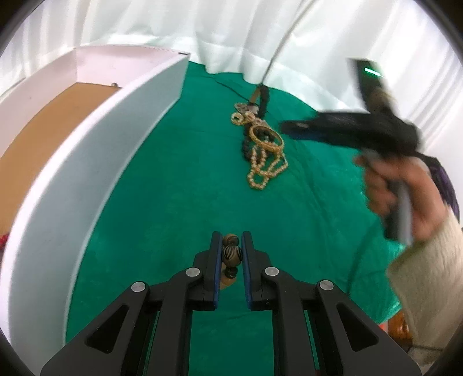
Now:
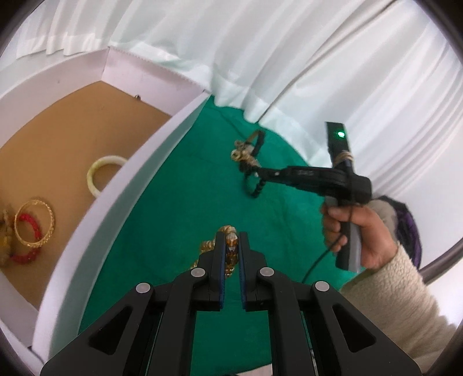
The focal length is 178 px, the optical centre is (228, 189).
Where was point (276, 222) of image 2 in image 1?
[300, 193]
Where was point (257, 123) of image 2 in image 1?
[262, 84]
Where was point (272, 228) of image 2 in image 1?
[295, 201]
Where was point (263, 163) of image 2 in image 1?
[274, 123]
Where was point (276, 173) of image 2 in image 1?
moved
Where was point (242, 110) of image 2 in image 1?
[241, 73]
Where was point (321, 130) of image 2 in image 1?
[335, 81]
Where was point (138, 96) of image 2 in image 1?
[114, 83]
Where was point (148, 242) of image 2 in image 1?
[125, 244]
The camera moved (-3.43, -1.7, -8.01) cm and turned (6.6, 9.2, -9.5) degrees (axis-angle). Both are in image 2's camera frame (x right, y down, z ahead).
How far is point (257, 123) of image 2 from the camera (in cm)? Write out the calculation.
In image 1: (262, 84)
Lens distortion: too large to triangulate
Estimated depth: about 61.0 cm
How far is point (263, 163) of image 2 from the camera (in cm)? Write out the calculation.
In image 1: (274, 123)
Lens distortion: too large to triangulate
Estimated depth: about 48.0 cm
